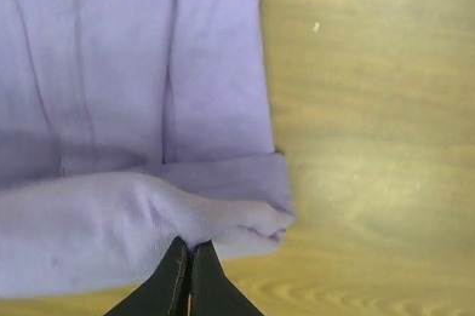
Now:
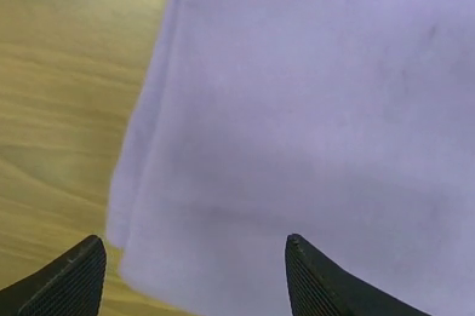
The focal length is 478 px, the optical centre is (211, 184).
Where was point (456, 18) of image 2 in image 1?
[99, 41]
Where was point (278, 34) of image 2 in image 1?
out of view
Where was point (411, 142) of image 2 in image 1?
[94, 117]
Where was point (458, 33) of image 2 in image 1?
[102, 50]
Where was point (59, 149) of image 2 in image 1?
out of view
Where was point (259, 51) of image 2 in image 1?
out of view
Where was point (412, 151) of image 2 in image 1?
[96, 123]
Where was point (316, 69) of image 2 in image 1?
[28, 77]
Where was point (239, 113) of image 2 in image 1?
out of view
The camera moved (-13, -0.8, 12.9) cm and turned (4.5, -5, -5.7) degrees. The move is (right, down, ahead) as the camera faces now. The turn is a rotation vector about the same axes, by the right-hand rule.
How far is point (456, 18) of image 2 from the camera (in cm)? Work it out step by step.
Same point in image 1: (99, 41)
Lens distortion: small
Corrected for the turn = (99, 41) rotated by (-4.5, 5, 5.7) degrees = (156, 75)
Shift in x = 156 - 456 = -300 px
Pixels from centre = 156 - 211 = -55 px
Depth = (focal length * move right - pixels from centre * move ahead) / shift = (478 * (-13) - (-55) * 12.9) / (-300) = (-6214 - (-709.5)) / (-300) = -5504.5 / (-300) = 18.3 cm
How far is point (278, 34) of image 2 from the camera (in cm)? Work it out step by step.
Same point in image 1: out of view, so can't triangulate
Estimated depth ≈ 19.4 cm
